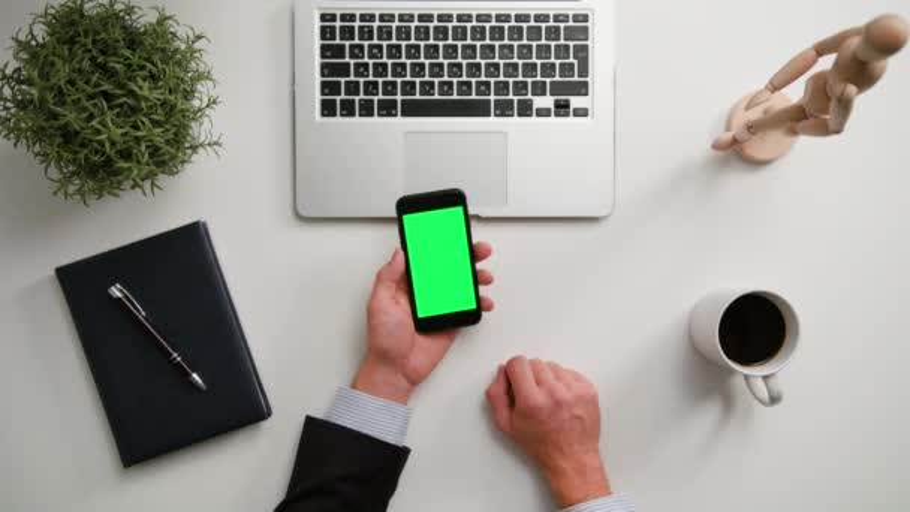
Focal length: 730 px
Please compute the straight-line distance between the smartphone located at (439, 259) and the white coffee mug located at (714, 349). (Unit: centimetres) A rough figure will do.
28
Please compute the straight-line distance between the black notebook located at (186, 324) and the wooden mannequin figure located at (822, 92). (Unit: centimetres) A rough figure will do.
62
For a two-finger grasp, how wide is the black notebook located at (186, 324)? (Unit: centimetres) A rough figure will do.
15
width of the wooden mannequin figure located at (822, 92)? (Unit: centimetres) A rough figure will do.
7
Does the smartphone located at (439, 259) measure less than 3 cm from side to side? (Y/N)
N
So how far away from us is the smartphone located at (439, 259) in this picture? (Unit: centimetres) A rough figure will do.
72
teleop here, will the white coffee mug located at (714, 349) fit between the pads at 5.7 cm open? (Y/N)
N
